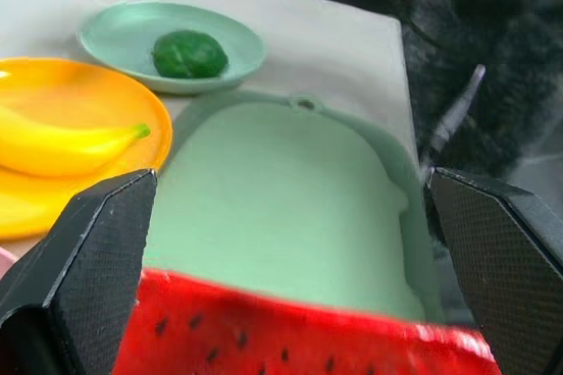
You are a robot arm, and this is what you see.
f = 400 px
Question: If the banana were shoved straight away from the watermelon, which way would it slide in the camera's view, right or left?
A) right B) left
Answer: B)

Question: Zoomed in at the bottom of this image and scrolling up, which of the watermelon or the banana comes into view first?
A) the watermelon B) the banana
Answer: A)

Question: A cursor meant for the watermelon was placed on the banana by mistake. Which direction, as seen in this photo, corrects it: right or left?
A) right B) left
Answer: A)

